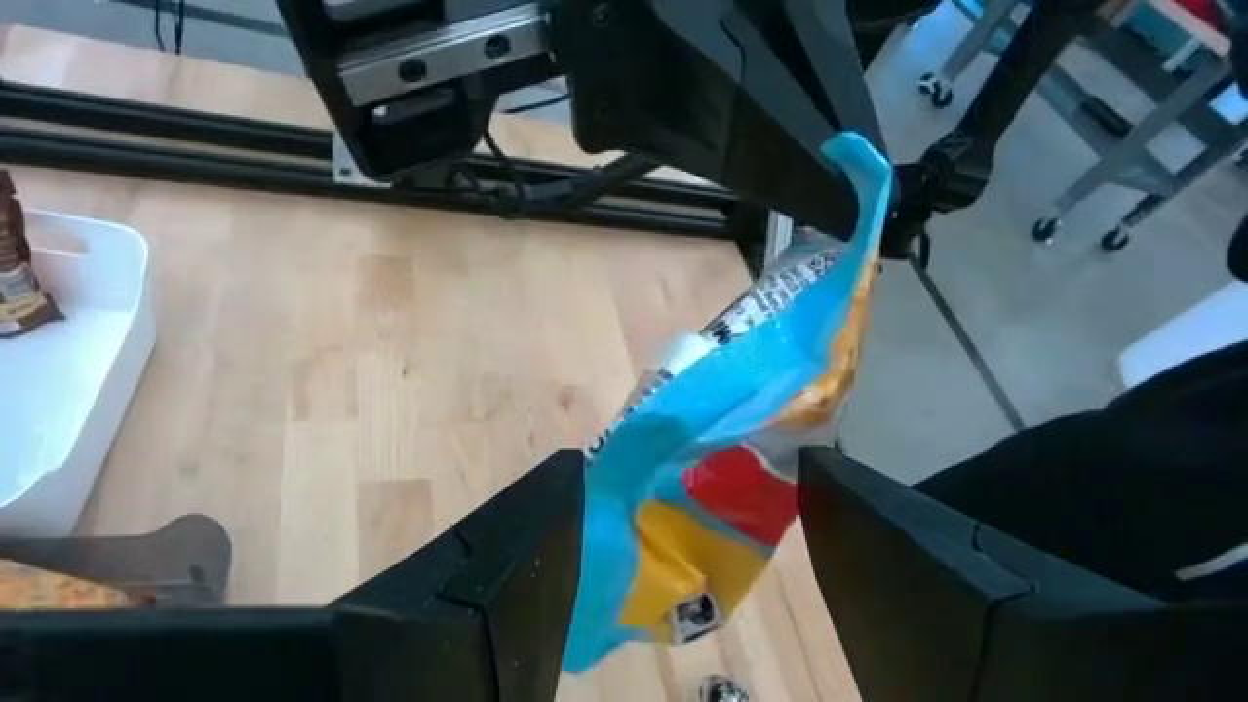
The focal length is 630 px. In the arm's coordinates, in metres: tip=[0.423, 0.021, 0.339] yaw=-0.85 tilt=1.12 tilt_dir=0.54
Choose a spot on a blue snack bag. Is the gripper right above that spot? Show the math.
Blue snack bag: at (734, 439)
Where the gripper would land: (687, 467)
Offset right in the image ≈ 0.004 m
Offset up in the image ≈ 0.000 m
Image right, in the arm's axes = (cos(yaw), sin(yaw)) = (cos(-0.85), sin(-0.85)) = (0.660, -0.751)
Image up, in the arm's axes = (-sin(yaw), cos(yaw)) = (0.751, 0.660)
Move = offset right × image right + offset up × image up = 0.004 × (0.660, -0.751) + 0.000 × (0.751, 0.660) = (0.003, -0.003) m
New position = tip + move = (0.423, 0.021) + (0.003, -0.003) = (0.426, 0.018) m
Length of the move = √(0.003² + (-0.003)²) = 0.004 m
Lined up (within 0.02 m)? 0.004 < 0.02, so yes
